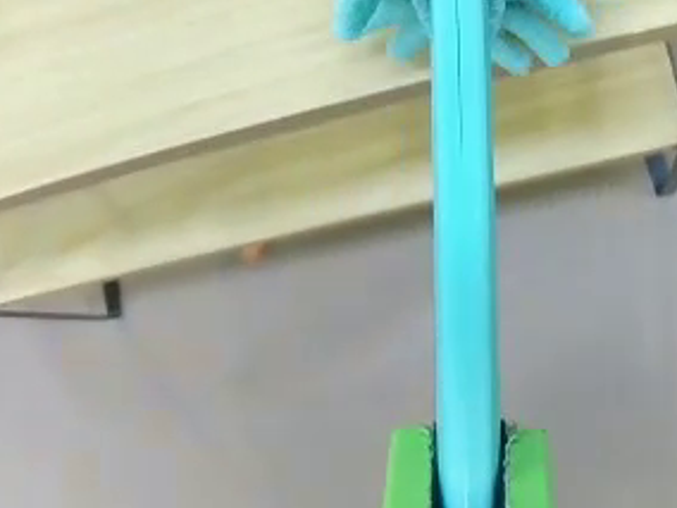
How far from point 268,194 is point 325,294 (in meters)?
0.170

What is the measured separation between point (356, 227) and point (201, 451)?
194mm

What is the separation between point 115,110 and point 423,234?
0.343m

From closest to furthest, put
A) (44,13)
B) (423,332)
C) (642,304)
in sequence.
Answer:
(44,13), (642,304), (423,332)

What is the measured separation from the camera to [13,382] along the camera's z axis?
2.149 feet

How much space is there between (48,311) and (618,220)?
42.4 centimetres

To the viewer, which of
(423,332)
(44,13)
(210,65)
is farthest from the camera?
(423,332)

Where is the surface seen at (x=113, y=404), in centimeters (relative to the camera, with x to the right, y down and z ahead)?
(-16.9, 11.1, 62.7)

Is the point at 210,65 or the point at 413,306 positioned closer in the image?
the point at 210,65

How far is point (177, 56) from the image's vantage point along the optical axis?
24.8 cm

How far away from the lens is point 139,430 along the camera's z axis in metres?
0.619

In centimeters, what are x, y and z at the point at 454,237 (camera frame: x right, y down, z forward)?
(1.8, -0.3, 13.4)

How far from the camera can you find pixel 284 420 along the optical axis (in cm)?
58.8

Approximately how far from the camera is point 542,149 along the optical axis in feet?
1.283

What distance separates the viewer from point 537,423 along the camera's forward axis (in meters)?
0.539

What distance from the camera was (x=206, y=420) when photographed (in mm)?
604

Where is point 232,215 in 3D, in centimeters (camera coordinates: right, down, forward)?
(-5.4, -1.9, 43.3)

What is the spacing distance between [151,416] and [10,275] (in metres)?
0.186

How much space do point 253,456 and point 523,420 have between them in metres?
0.188

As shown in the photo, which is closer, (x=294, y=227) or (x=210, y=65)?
(x=210, y=65)

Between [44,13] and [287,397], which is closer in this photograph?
[44,13]

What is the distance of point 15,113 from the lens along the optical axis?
0.265 meters

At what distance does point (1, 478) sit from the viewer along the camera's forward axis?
2.143 feet
